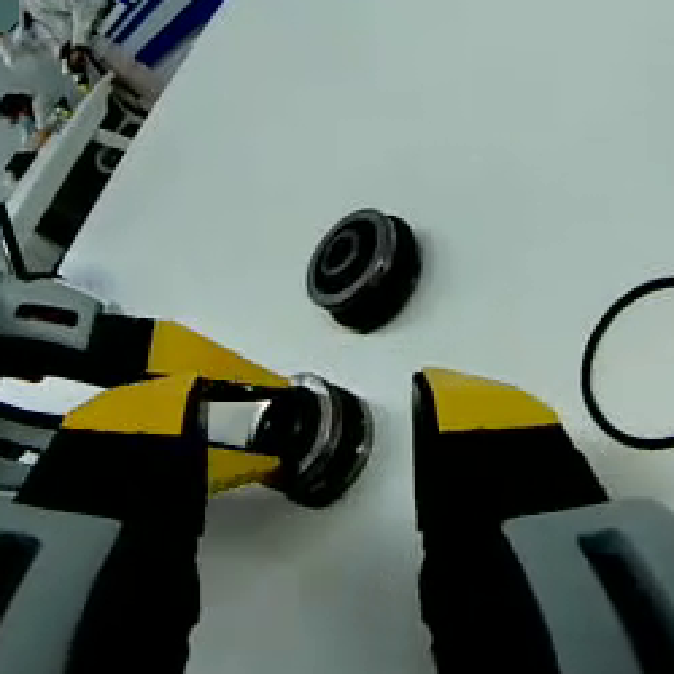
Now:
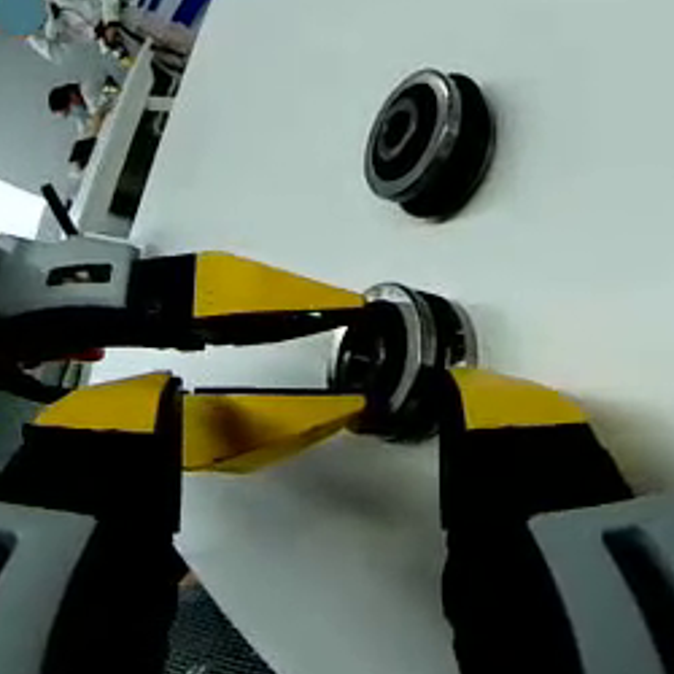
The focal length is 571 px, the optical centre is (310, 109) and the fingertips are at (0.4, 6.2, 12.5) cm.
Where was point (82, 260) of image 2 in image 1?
[50, 302]
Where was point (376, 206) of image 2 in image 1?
[310, 310]
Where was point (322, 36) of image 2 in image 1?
[285, 143]
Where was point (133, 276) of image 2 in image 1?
[96, 326]
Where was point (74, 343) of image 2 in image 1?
[37, 374]
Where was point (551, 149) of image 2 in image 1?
[460, 293]
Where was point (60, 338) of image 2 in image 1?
[19, 361]
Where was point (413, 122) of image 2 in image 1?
[354, 250]
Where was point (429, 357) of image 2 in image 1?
[334, 439]
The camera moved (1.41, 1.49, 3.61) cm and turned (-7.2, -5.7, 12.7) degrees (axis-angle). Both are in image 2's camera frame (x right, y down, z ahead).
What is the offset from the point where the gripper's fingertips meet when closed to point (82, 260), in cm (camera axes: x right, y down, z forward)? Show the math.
Same point in image 1: (50, 302)
Lens distortion: large, but it has little effect on this depth
Corrected for the turn = (50, 302) rotated by (7.2, 5.7, -12.7) degrees = (161, 262)
Parallax in x = 161 - 82 = 79 px
Pixels from centre = 161 - 310 = -149 px
Depth = (focal length · move right - pixels from centre · move ahead) / parallax = (571 · 1.41 - (-149) · 3.61) / 79 = (805.11 - (-537.89)) / 79 = 1343 / 79 = 17.0 cm
Right of the camera ≈ -7.4 cm
Down from the camera ≈ 4.9 cm
Offset = (right, down, depth) - fingertips = (-7.4, 4.9, 17.0) - (0.4, 6.2, 12.5) = (-7.8, -1.3, 4.5) cm
Between the fingers? no
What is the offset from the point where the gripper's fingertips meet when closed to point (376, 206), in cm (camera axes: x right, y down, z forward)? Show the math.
Same point in image 1: (310, 310)
Lens distortion: too large to triangulate
Estimated depth ≈ 20.4 cm
Right of the camera = (x - centre x) · depth / focal length = (376 - 310) · 20.4 / 571 = 2.4 cm
Down from the camera = (y - centre y) · depth / focal length = (206 - 109) · 20.4 / 571 = 3.5 cm
Offset = (right, down, depth) - fingertips = (2.4, 3.5, 20.4) - (0.4, 6.2, 12.5) = (2.0, -2.7, 7.9) cm
Between the fingers? no
